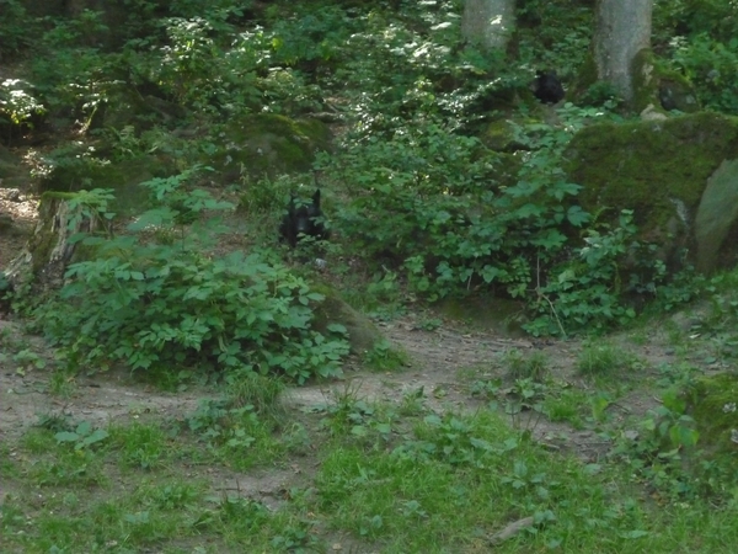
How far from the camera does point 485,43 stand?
15.2 metres

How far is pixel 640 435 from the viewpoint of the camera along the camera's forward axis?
6.86m

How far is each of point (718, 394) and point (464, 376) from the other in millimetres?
2229

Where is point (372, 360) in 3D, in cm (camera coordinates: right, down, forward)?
(2, 62, 839)

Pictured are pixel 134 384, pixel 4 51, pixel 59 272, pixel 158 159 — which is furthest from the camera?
pixel 4 51

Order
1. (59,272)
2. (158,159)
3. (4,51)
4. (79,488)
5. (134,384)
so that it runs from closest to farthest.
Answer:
(79,488), (134,384), (59,272), (158,159), (4,51)

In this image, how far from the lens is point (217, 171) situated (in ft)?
42.3

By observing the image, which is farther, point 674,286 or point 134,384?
point 674,286

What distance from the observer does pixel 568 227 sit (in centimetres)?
1041

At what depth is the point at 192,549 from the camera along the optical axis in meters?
5.76

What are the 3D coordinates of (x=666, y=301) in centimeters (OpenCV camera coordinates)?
(255, 21, 973)

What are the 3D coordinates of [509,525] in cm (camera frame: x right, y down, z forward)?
(75, 132, 602)

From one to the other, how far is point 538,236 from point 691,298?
1.46 m

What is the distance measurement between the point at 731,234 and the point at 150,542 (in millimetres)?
6377

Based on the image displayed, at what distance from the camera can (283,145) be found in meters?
13.2

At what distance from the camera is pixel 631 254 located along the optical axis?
9977mm

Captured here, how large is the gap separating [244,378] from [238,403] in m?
0.36

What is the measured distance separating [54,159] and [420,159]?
4.01 metres

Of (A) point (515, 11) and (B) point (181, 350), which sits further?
(A) point (515, 11)

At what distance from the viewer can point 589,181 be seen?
10461 millimetres

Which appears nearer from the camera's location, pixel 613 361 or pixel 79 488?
pixel 79 488

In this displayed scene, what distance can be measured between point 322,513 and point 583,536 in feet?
4.57

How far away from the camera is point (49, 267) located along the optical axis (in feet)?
30.7
